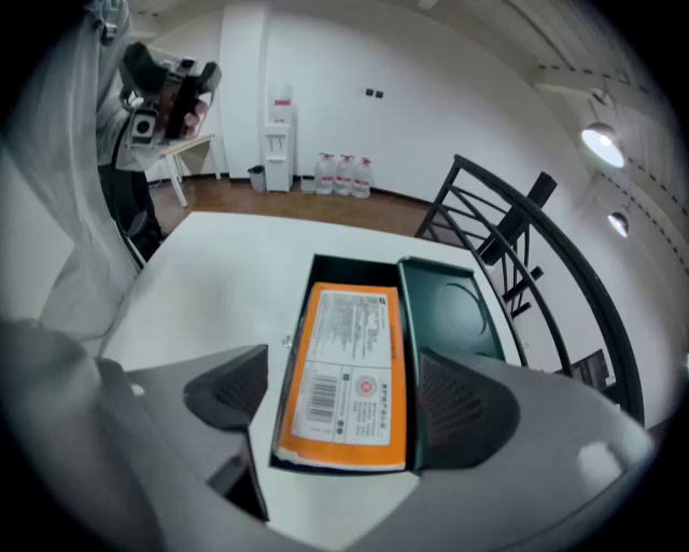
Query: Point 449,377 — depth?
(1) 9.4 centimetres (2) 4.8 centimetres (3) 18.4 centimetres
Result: (2)
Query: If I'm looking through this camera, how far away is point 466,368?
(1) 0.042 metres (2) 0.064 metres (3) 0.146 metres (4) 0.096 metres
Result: (1)
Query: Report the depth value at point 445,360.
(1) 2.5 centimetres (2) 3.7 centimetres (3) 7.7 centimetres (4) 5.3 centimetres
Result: (4)
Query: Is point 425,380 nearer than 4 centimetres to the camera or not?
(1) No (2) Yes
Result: (1)
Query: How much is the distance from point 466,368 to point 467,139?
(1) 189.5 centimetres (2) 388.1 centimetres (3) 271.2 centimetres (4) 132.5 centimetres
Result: (3)
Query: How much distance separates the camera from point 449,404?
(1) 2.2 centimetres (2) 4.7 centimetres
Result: (2)
